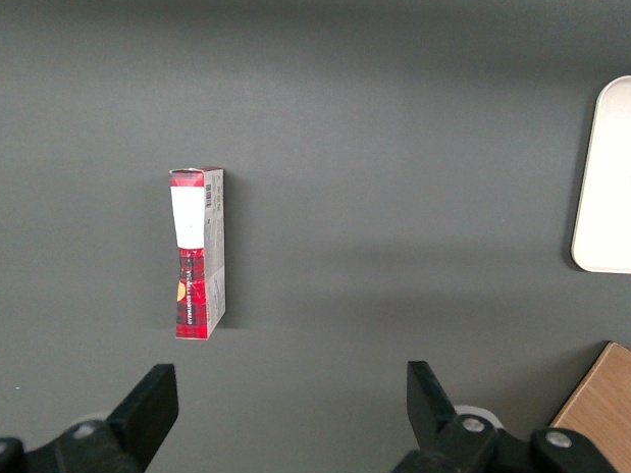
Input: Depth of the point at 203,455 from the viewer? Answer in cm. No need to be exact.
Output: about 60 centimetres
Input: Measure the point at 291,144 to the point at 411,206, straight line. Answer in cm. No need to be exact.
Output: about 18 centimetres
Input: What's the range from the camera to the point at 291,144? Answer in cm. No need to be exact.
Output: about 51 centimetres
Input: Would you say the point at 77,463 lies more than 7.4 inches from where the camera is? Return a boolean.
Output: false
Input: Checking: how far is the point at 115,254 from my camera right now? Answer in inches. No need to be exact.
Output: about 21 inches
